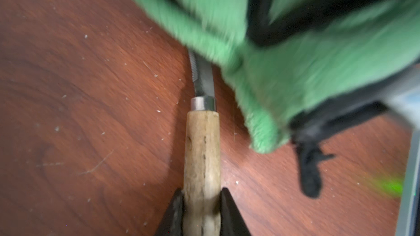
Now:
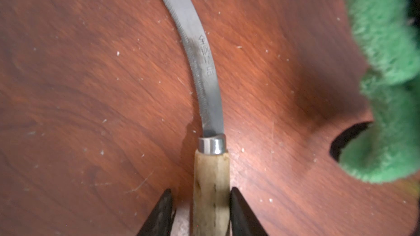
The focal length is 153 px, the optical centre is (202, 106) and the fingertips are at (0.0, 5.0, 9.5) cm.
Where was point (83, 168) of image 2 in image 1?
[31, 145]
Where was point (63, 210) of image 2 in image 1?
out of view
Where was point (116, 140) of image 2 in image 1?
[74, 116]
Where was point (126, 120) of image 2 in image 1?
[88, 96]
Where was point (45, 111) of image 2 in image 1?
out of view
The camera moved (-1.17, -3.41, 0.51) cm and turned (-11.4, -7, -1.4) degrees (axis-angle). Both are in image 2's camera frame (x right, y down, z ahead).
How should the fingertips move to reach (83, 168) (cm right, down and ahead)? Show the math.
In image 1: (31, 145)
Lens distortion: small
Corrected for the turn = (31, 145) rotated by (11.4, 7, 1.4) degrees = (71, 108)
Disparity in y = 108 - 168 = -60 px
Pixels from centre = 108 - 106 = 2 px
Depth = (focal length * move down - pixels from centre * move ahead) / disparity = (153 * (-3.41) - 2 * 0.51) / (-60) = (-521.73 - 1.02) / (-60) = -522.75 / (-60) = 8.7 cm
Right of the camera ~ -6.8 cm
Down from the camera ~ 3.3 cm
From the fingertips = (right, down, depth) - fingertips = (-6.8, 3.3, 8.7) - (0.0, 5.0, 9.5) = (-6.8, -1.7, -0.8) cm
Would closing now pinch that exact spot? no
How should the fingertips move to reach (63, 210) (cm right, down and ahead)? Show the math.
In image 1: out of view, so can't triangulate
Depth by eye ~ 8.9 cm
Right of the camera ~ -8.2 cm
Down from the camera ~ 5.7 cm
From the fingertips = (right, down, depth) - fingertips = (-8.2, 5.7, 8.9) - (0.0, 5.0, 9.5) = (-8.2, 0.7, -0.6) cm
Would closing now pinch that exact spot? no
